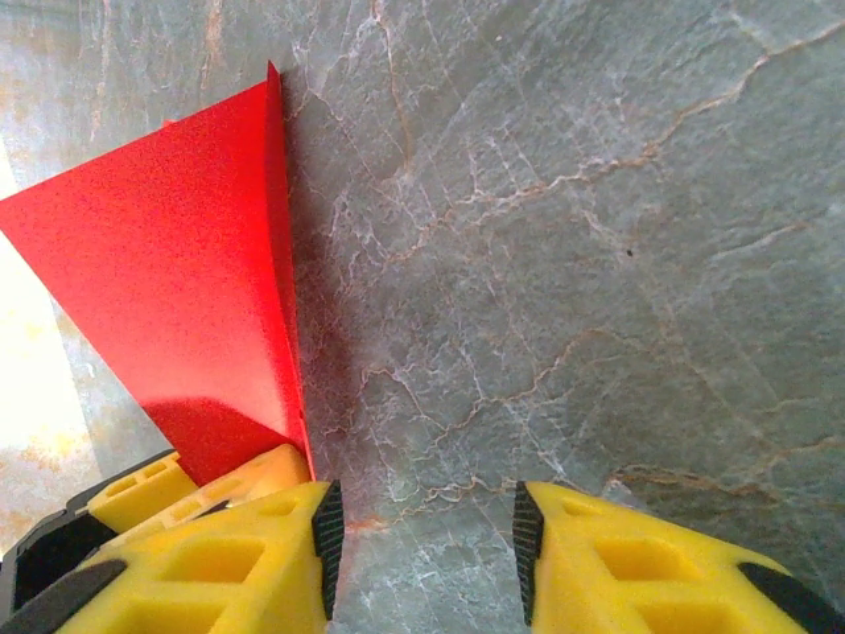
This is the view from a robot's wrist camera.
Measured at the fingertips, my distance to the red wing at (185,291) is 11 cm.
